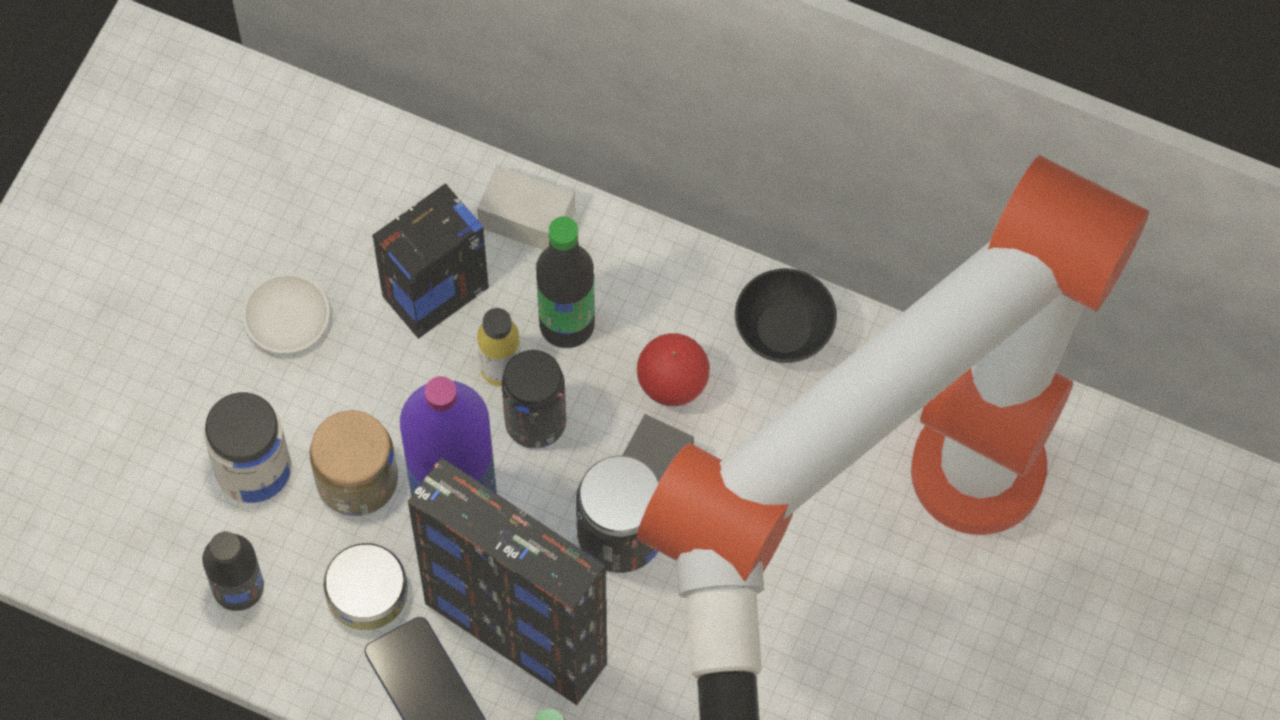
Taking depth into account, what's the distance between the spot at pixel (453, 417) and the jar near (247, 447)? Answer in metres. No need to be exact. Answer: About 0.3 metres.
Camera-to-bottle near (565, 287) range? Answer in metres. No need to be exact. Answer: About 3.4 metres.
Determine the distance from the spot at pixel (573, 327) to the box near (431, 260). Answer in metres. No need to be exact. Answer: About 0.2 metres.
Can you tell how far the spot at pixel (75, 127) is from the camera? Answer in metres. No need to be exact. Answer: About 3.6 metres.
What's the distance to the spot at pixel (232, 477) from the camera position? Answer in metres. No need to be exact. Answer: About 3.4 metres.
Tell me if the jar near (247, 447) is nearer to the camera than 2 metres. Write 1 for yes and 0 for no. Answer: 0
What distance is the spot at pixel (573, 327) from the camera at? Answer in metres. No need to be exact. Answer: About 3.5 metres.
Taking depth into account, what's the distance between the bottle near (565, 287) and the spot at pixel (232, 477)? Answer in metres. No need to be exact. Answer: About 0.4 metres.
